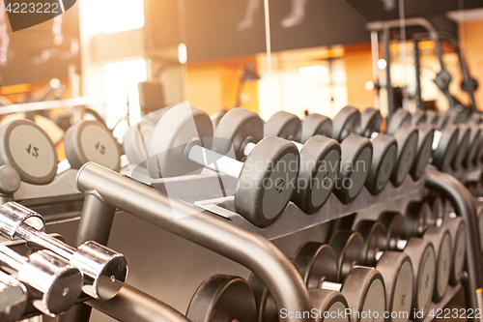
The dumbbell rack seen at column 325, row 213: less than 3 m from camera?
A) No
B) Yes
B
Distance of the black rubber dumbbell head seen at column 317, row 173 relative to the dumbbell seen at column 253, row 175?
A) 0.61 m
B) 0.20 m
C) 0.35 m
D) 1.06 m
B
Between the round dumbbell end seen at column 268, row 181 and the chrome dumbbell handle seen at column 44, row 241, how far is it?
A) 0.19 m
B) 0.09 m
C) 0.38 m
C
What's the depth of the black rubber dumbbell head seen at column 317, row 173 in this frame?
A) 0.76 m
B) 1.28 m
B
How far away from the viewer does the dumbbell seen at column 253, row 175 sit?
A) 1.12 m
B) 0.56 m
A
